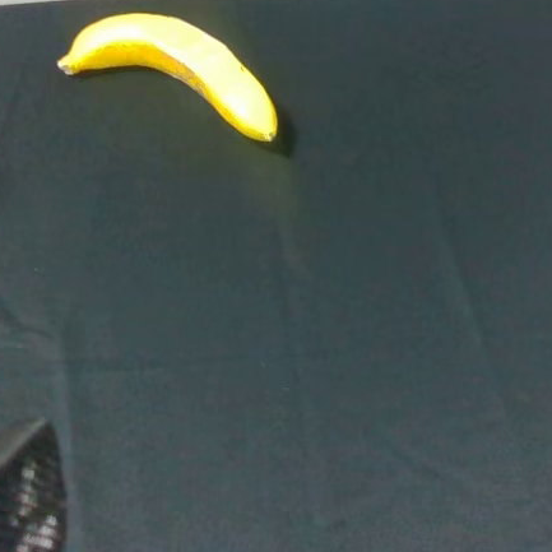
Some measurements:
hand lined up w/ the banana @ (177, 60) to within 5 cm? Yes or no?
No.
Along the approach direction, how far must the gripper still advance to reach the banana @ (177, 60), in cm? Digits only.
43.3
